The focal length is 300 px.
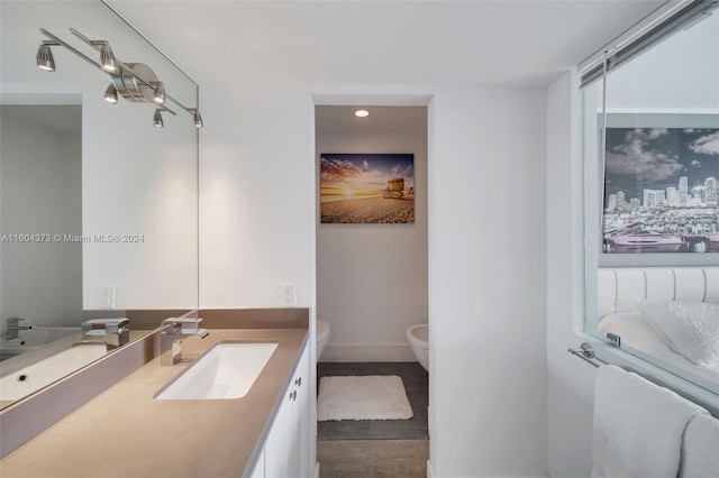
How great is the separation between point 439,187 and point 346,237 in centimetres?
162

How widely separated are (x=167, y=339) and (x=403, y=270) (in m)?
2.32

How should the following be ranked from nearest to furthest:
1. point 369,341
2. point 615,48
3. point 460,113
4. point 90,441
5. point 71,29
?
point 90,441 → point 71,29 → point 615,48 → point 460,113 → point 369,341

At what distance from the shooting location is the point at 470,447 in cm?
175

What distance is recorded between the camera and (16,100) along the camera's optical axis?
2.69 ft

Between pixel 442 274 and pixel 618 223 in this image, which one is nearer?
pixel 618 223

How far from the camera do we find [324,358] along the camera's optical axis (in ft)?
10.6

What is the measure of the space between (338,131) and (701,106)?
261cm

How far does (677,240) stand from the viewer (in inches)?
45.4

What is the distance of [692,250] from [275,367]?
1.65m

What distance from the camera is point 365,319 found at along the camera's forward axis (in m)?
3.26

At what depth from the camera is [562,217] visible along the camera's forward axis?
1627 millimetres

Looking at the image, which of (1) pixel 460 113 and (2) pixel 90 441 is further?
(1) pixel 460 113

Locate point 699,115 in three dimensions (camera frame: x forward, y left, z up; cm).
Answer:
(104, -117, 43)

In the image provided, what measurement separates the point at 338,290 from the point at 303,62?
227cm

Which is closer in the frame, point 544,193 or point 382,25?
point 382,25

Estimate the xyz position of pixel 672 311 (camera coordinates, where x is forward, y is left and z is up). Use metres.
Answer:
(1.14, -1.18, -0.27)

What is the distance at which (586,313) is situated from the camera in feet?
5.07

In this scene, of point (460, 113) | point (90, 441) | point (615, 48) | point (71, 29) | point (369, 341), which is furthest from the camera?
point (369, 341)

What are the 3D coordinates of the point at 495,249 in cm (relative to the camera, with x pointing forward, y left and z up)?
(176, -79, -6)

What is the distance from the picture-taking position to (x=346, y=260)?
3.24 metres

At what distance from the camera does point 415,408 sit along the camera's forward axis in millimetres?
2422

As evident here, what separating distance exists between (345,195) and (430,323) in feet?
5.82
